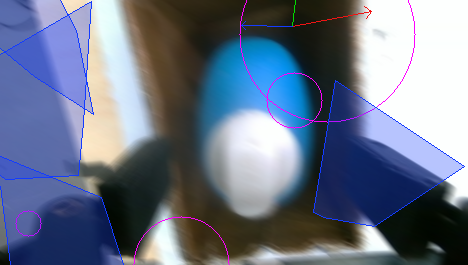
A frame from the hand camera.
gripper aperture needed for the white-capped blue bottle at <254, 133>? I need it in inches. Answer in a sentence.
The white-capped blue bottle at <254, 133> measures 2.0 in across.
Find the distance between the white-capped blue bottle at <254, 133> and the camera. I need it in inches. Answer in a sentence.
The estimated depth of the white-capped blue bottle at <254, 133> from the camera is 3.1 in.
